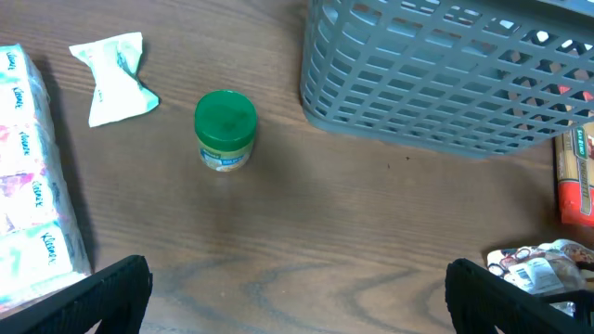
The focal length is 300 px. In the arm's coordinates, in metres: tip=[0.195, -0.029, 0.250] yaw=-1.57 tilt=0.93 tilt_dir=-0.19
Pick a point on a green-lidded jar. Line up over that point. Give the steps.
Green-lidded jar: pixel (225, 117)
Going straight down, the gripper lands at: (238, 300)
Offset right in the image ≈ -0.035 m
Offset up in the image ≈ 0.176 m
Image right, in the arm's axes = (cos(yaw), sin(yaw)) = (cos(-1.57), sin(-1.57)) = (0.001, -1.000)
Image up, in the arm's axes = (-sin(yaw), cos(yaw)) = (1.000, 0.001)
Move = offset right × image right + offset up × image up = -0.035 × (0.001, -1.000) + 0.176 × (1.000, 0.001) = (0.176, 0.035) m
Target = tip + move = (0.195, -0.029) + (0.176, 0.035) = (0.371, 0.006) m
Length of the move = √(0.176² + 0.035²) = 0.179 m
Lined up already (within 0.02 m)? 0.179 ≥ 0.02, so no
